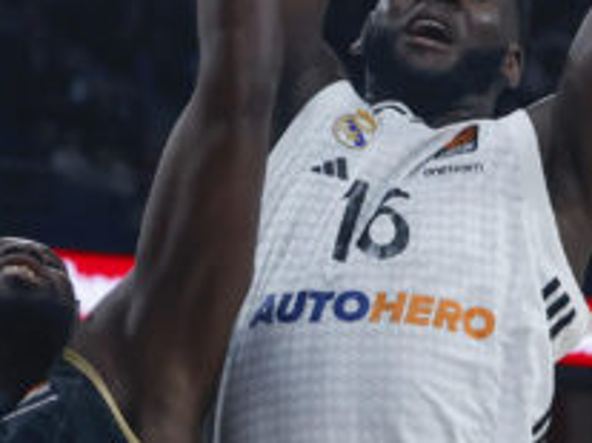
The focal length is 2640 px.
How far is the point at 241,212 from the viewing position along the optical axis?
3.15 meters

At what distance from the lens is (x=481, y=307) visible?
11.0ft

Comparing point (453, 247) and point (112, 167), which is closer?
point (453, 247)

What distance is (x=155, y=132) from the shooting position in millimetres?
15327

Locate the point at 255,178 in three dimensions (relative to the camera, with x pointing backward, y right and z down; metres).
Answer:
(-3.15, -0.05, -0.05)

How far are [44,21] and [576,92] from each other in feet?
41.5

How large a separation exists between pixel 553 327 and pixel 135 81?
40.8 ft

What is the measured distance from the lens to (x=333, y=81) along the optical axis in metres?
3.60

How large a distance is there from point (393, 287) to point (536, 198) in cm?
24

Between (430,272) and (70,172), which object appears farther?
(70,172)

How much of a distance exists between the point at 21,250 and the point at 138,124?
1185cm

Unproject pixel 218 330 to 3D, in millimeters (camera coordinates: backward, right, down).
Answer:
(-3182, -93, 131)

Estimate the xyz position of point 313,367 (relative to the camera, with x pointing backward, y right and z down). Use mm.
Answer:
(-3306, 21, 182)

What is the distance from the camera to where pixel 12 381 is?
3.38 m

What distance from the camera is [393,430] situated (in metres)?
3.28

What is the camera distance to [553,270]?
343 cm

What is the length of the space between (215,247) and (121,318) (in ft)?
0.64

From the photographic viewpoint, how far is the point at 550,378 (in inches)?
138

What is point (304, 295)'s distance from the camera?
3.36 metres

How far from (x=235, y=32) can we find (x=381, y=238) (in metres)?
0.37
